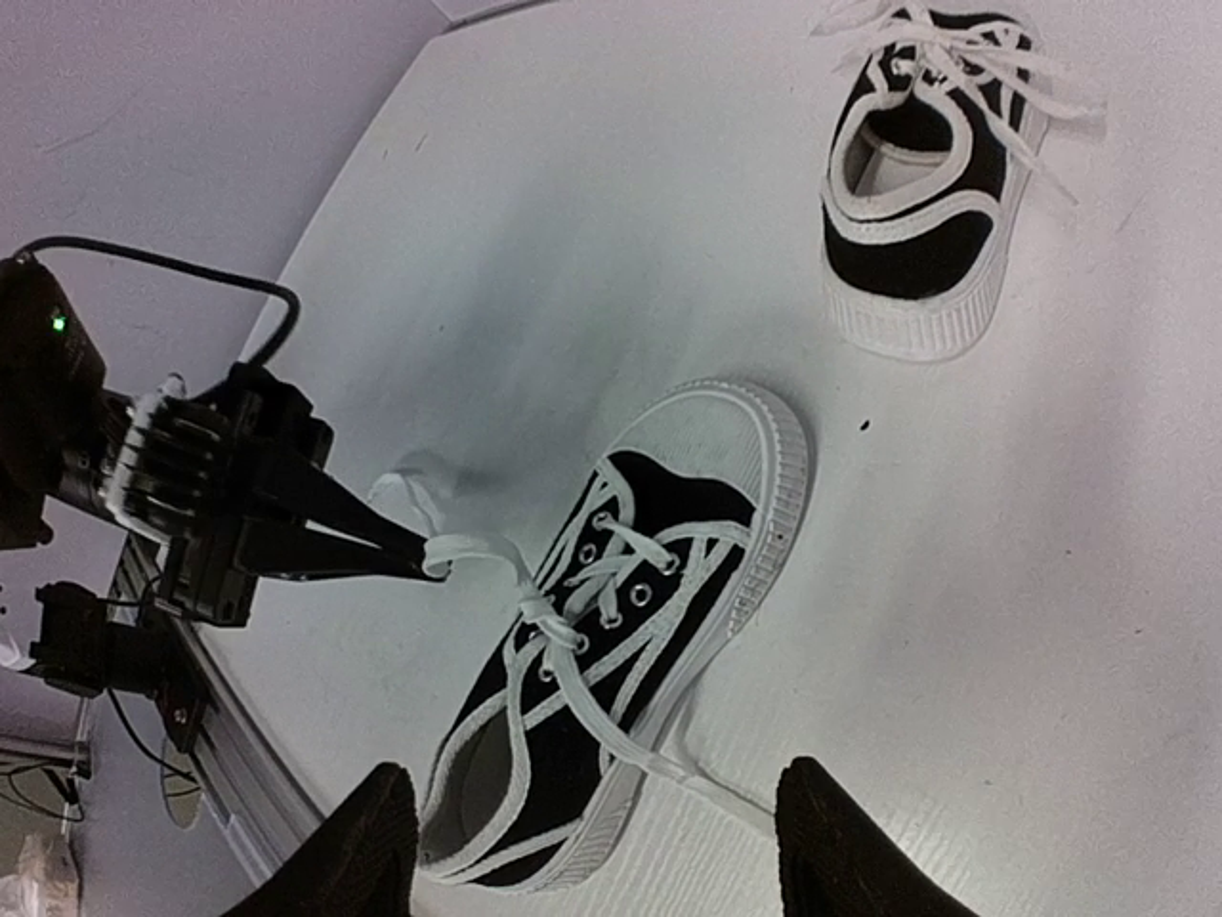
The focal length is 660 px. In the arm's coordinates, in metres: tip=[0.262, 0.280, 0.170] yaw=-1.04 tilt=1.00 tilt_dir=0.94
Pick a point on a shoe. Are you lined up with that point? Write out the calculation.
Shoe: pixel (673, 545)
Where the gripper would land, going straight down: (837, 745)
Gap right in the image: about -0.045 m
Gap up in the image: about 0.079 m
Image right, in the arm's axes = (cos(yaw), sin(yaw)) = (cos(-1.04), sin(-1.04)) = (0.506, -0.862)
Image up, in the arm's axes = (-sin(yaw), cos(yaw)) = (0.862, 0.506)
Move = gap right * image right + gap up * image up = -0.045 * (0.506, -0.862) + 0.079 * (0.862, 0.506) = (0.045, 0.079) m
Target = tip + move = (0.262, 0.280) + (0.045, 0.079) = (0.307, 0.359) m
Distance to move = sqrt(0.045^2 + 0.079^2) = 0.091 m
Lined up (within 0.02 m)? 0.091 >= 0.02, so no
